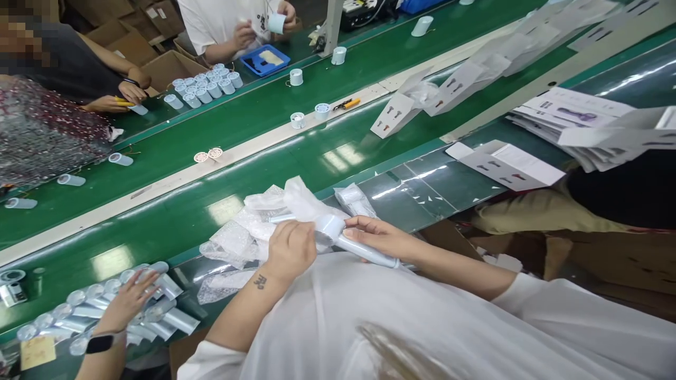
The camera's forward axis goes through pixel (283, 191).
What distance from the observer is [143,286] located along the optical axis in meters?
0.47

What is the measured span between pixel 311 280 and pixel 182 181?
0.63 metres

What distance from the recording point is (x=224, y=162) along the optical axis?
655mm

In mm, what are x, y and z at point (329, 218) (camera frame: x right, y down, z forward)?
(85, 65, 304)

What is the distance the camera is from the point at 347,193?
1.632ft

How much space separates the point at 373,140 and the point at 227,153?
0.58 metres

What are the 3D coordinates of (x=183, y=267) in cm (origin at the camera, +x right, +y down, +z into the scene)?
(-37.2, 37.3, 61.8)

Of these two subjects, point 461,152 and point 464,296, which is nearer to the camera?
point 464,296

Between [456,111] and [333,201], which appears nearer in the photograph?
[333,201]

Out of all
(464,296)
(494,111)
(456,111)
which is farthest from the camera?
(456,111)

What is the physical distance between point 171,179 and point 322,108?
0.69 m

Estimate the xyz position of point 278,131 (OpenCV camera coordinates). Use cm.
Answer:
(-2.3, -31.5, 66.7)

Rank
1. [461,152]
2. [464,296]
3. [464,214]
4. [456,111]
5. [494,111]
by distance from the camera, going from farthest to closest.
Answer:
[464,214], [456,111], [461,152], [494,111], [464,296]

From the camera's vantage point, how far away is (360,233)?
0.898 ft

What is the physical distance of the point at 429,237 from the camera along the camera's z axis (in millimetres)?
1100

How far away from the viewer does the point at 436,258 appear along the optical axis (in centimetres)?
23.7

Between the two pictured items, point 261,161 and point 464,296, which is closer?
point 464,296

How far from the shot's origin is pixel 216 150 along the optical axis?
630mm

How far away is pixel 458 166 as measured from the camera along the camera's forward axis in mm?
565

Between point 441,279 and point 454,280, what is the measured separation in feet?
0.05

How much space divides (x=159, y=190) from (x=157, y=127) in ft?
1.31

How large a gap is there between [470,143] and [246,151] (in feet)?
2.63

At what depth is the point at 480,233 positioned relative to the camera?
1.22m
